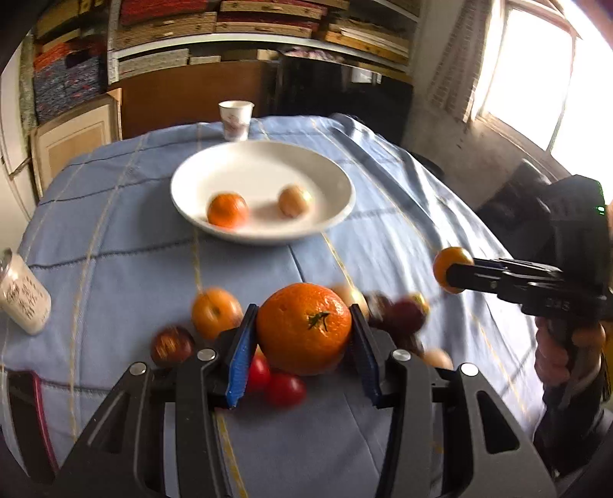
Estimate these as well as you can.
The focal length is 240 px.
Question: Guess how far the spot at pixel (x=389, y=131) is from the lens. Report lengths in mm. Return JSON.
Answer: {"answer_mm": 1424}

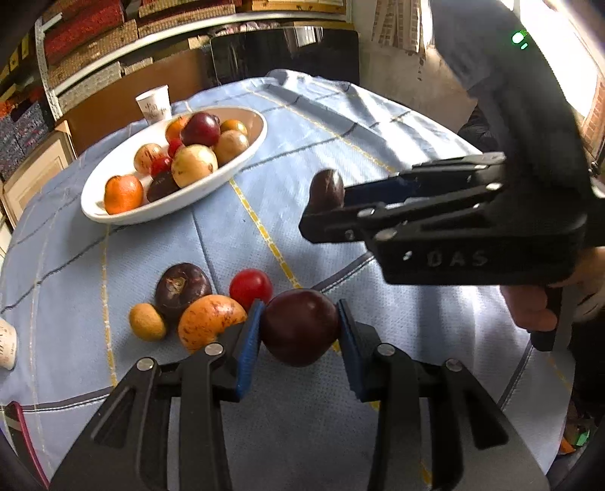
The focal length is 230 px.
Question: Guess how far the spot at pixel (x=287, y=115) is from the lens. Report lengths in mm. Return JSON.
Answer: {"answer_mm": 344}

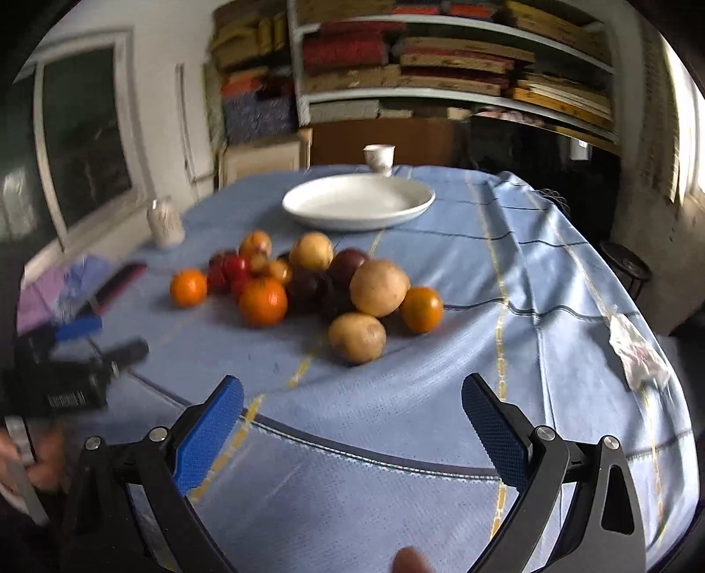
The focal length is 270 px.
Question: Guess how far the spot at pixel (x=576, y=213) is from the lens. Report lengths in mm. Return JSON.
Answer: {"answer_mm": 1060}

